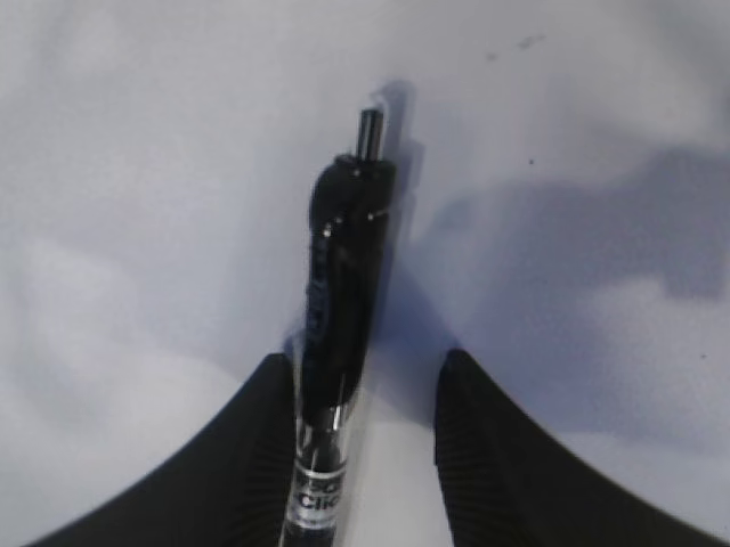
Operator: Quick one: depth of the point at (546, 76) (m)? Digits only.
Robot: 0.097
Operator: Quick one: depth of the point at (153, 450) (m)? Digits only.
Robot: 0.137
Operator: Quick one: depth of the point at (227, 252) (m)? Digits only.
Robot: 0.116
